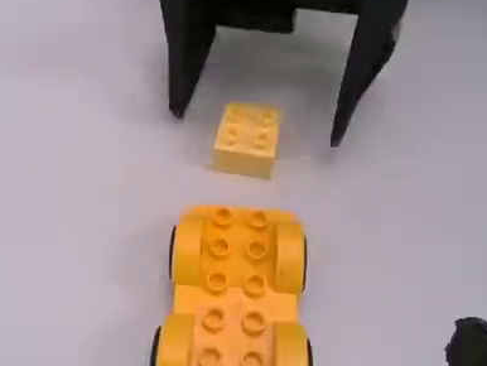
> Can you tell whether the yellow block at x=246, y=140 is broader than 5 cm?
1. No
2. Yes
1
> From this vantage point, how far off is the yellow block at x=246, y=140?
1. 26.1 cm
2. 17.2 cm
1
